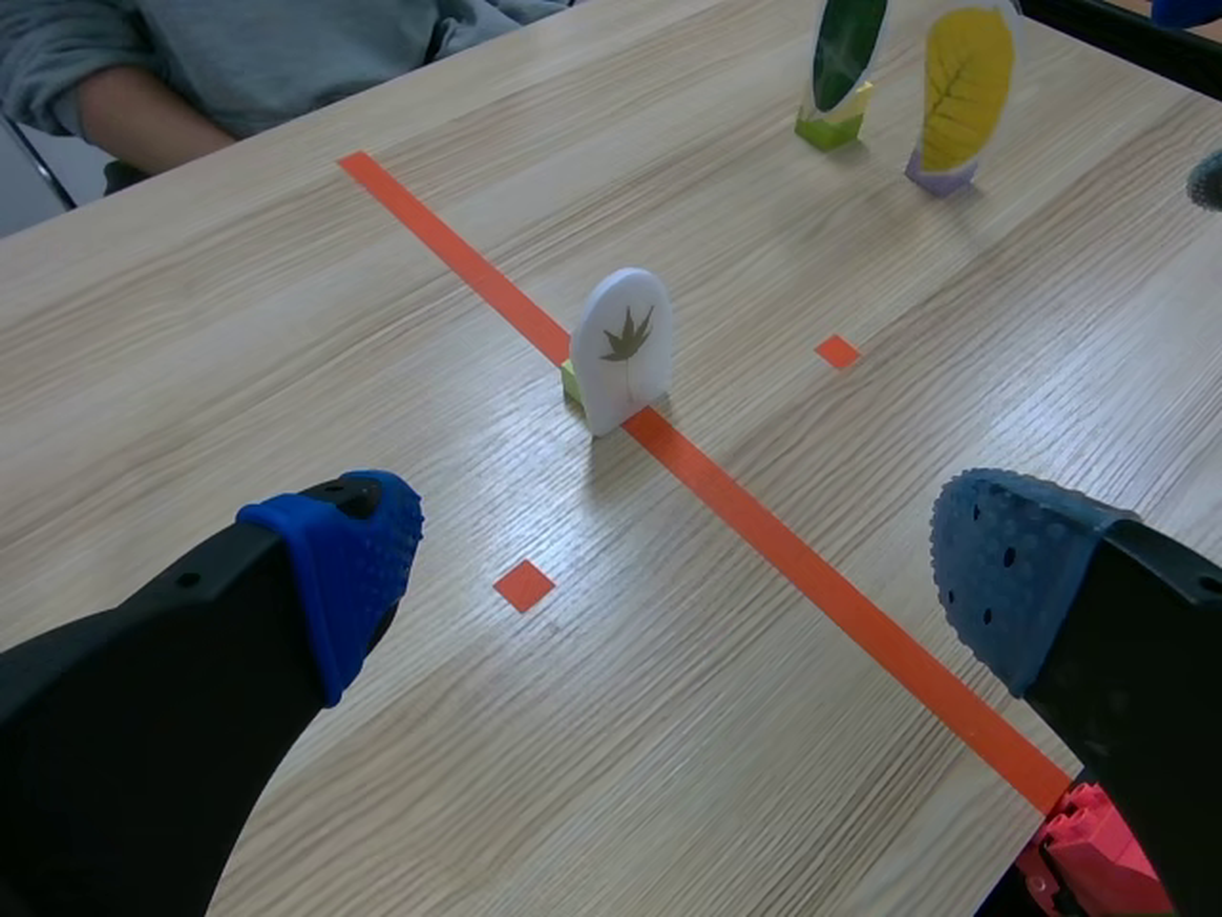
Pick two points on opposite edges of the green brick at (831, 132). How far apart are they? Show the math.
Actual span ≈ 3.9 cm
Edge pixels: (801, 135), (858, 131)
Span in pixels = √((858 − 801)² + (135 − 131)²) = 57 px
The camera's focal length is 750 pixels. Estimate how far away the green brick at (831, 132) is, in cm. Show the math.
Distance from the camera = focal length × actual span ÷ span in pixels = 750 × 3.9 ÷ 57 = 51.3 cm
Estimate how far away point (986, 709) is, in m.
0.311
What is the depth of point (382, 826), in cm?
28.3
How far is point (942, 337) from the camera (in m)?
0.420
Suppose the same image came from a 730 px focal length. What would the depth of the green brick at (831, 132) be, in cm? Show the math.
Distance from the camera = focal length × actual span ÷ span in pixels = 730 × 3.9 ÷ 57 = 49.9 cm
